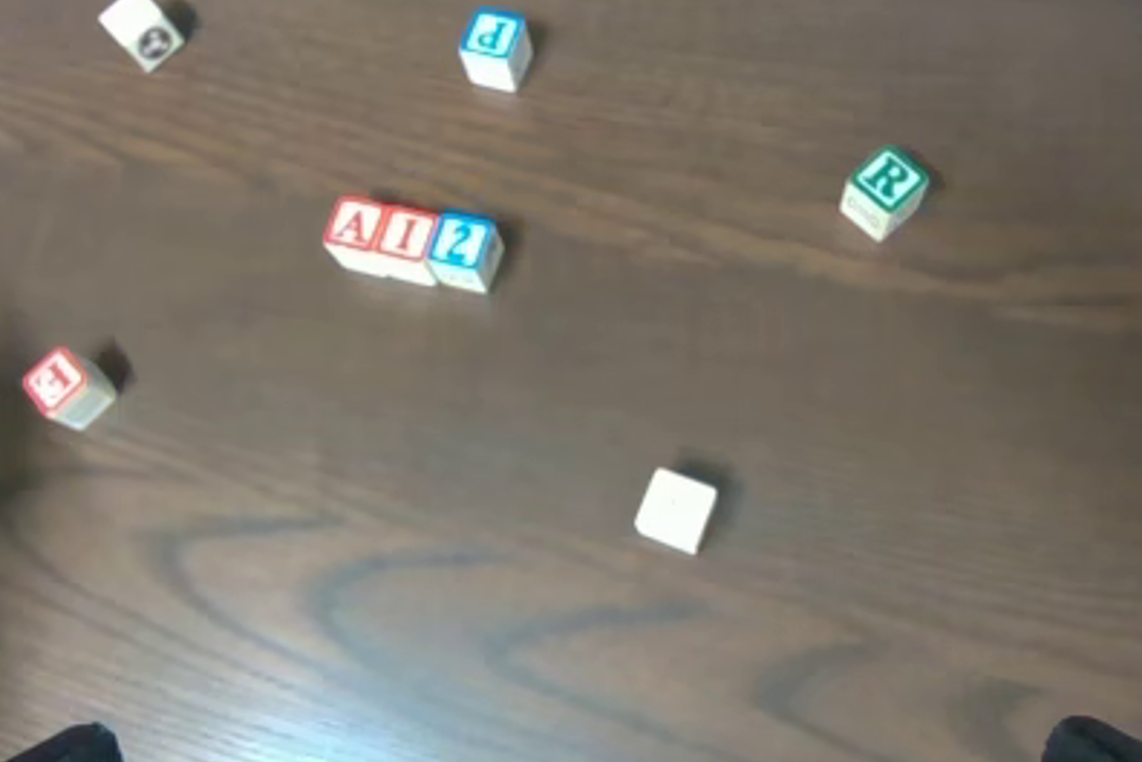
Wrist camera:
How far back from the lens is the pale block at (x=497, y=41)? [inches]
approx. 20.7 inches
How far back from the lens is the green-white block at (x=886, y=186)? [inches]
approx. 18.5 inches
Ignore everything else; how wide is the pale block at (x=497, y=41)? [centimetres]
approx. 3.9 centimetres
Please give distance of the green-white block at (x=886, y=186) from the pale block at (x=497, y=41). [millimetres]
approx. 229 millimetres
